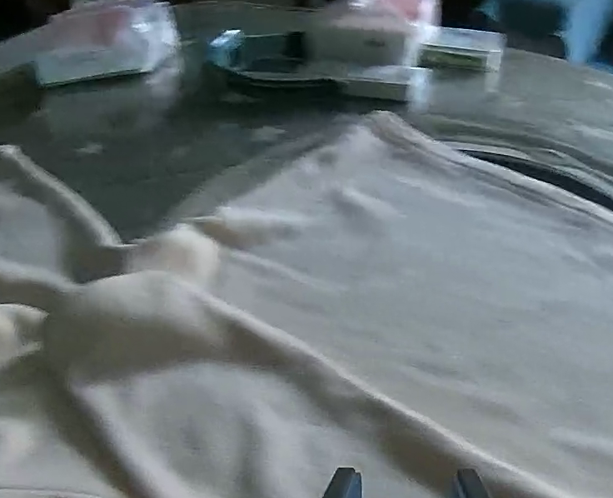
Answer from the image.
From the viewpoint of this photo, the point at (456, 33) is 55 cm away.
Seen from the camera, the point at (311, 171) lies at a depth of 37 cm.
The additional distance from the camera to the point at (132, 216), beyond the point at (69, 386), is 13 cm.
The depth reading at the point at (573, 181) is 36 cm.
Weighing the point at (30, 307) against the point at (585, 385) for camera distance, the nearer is the point at (585, 385).
